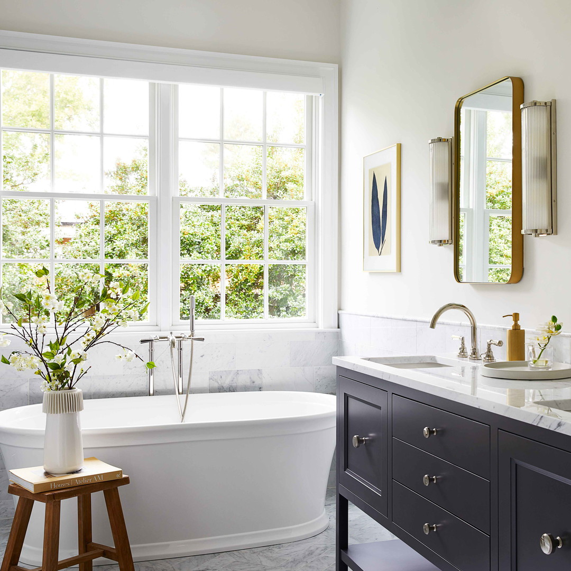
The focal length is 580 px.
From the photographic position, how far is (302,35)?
3.91 metres

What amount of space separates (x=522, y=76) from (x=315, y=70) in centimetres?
197

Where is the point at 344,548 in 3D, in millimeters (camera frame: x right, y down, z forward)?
(246, 1084, 2389)

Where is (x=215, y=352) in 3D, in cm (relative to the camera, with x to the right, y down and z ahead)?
(-45, 43, 373)

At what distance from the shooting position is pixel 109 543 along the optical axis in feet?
9.01

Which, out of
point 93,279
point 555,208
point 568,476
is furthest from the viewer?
point 93,279

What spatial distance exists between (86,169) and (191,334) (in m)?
1.26

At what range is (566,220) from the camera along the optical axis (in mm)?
2012

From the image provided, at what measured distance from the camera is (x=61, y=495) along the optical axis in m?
2.30

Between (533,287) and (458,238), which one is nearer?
(533,287)

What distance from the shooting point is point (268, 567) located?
2.73 metres

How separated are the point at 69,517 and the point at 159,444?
0.52 meters

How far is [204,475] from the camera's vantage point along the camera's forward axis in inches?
112

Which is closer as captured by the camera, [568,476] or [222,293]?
[568,476]

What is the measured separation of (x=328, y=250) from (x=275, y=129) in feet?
3.01

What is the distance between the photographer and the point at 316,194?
13.3 feet

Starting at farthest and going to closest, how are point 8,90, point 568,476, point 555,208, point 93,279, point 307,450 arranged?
point 8,90 → point 307,450 → point 93,279 → point 555,208 → point 568,476

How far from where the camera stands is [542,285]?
2.12m

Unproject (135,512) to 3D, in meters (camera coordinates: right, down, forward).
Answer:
(-0.72, 1.09, 2.77)

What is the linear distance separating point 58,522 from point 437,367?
5.35 ft

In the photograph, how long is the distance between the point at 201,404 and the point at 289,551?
1048mm

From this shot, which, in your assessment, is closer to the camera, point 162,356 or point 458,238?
point 458,238

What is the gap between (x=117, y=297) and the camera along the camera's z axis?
2.52 m
